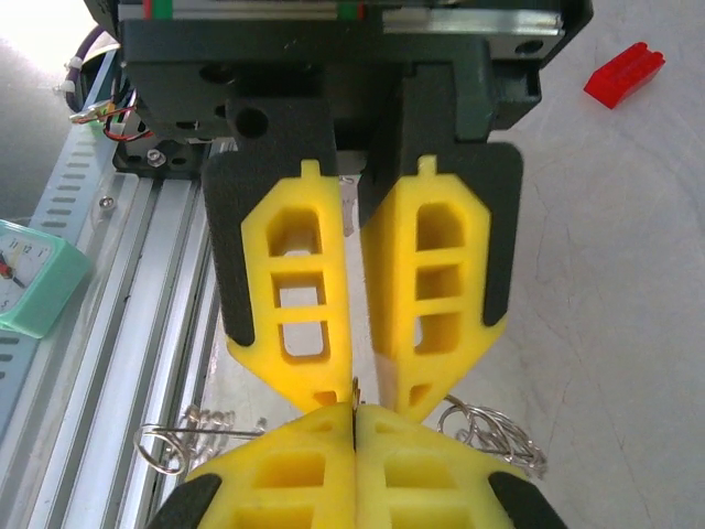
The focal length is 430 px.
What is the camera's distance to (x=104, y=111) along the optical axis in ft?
1.15

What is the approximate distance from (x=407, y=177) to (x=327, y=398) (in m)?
0.05

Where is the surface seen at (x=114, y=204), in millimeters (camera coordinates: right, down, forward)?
(-175, -46, 323)

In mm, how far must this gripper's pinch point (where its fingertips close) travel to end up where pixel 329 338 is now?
20

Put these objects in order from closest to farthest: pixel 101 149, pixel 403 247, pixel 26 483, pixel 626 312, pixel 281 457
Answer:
pixel 281 457 < pixel 403 247 < pixel 26 483 < pixel 626 312 < pixel 101 149

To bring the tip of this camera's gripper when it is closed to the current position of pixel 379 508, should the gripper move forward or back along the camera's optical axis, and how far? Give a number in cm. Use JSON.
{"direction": "back", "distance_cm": 3.7}

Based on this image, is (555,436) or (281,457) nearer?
(281,457)

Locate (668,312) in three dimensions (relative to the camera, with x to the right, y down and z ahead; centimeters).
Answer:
(22.0, 3.2, 29.4)

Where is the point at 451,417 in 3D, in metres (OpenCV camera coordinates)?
(0.063, 0.092, 0.262)

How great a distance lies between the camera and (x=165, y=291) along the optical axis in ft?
0.97

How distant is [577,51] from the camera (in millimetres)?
410

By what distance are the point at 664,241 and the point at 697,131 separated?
12.7 centimetres

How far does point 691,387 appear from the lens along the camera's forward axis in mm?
272

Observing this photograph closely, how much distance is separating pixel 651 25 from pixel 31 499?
0.63m

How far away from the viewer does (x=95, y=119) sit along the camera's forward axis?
0.33m

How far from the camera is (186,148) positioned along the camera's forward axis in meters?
0.34

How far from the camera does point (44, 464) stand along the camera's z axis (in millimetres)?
246

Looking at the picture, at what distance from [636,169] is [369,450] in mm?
378

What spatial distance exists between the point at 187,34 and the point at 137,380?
0.24 m

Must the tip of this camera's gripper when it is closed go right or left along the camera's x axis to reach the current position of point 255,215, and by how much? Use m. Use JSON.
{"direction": "left", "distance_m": 0.020}

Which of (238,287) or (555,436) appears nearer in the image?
(238,287)

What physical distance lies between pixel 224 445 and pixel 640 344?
27.3 centimetres

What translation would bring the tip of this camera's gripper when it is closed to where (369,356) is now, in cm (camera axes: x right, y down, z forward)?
(1.3, 2.3, 18.4)

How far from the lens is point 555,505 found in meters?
0.24

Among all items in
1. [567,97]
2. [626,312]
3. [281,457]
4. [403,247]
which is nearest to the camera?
[281,457]

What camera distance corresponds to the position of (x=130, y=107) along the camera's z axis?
344 millimetres

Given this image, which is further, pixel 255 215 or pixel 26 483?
pixel 26 483
